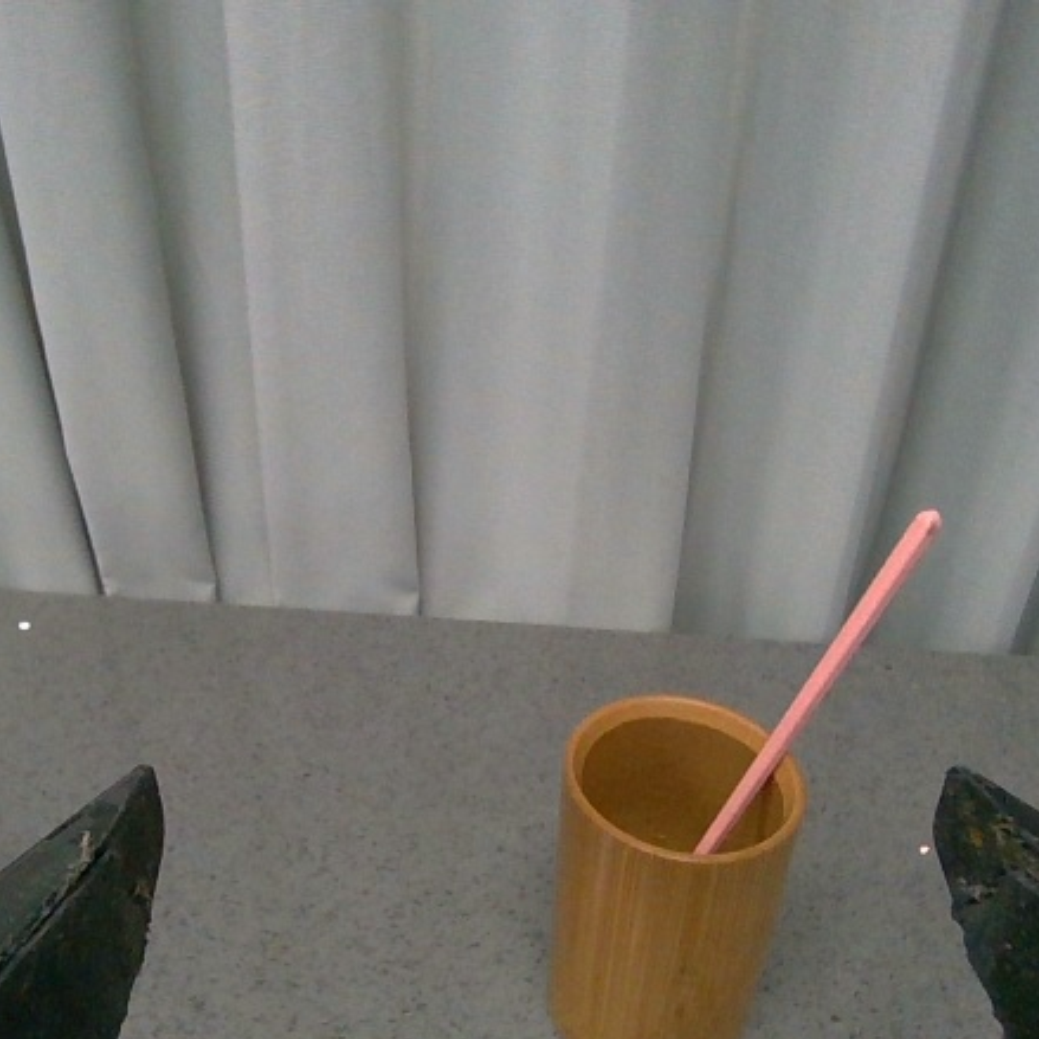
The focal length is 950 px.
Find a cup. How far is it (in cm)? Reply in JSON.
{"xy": [659, 928], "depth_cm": 31.2}
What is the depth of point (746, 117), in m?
0.506
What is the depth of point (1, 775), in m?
0.506
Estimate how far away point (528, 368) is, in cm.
55.1
